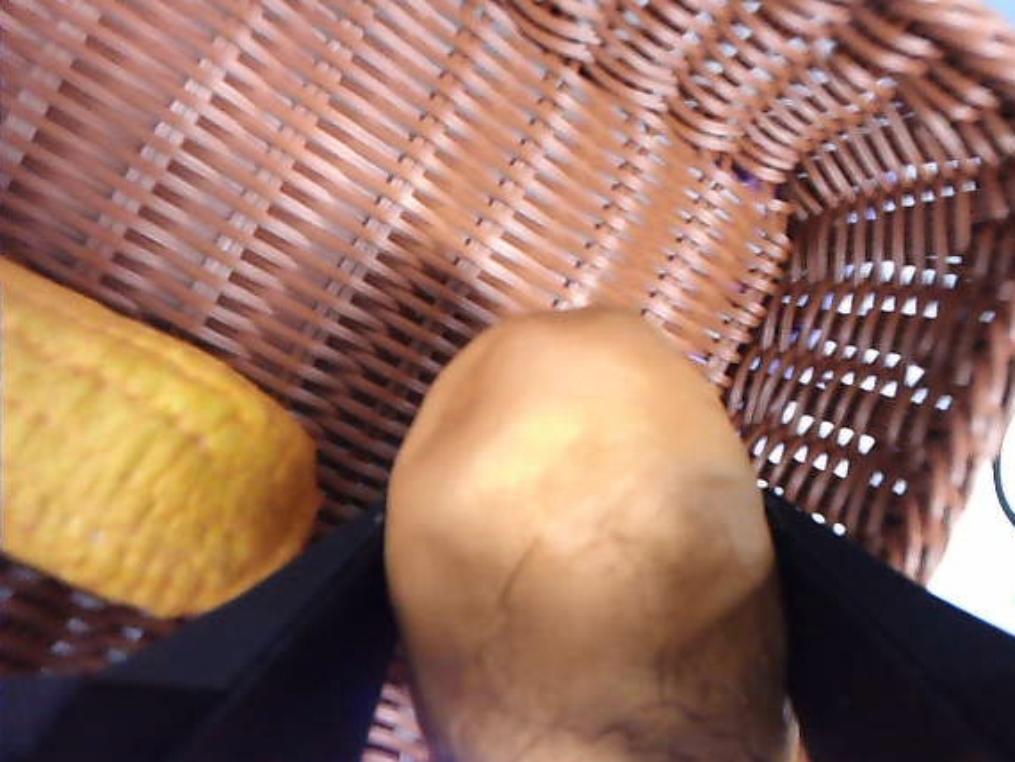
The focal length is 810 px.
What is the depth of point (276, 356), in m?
0.196
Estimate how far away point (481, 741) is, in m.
0.098
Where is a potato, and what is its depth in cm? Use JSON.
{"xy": [577, 549], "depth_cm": 9.6}
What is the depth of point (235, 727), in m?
0.082
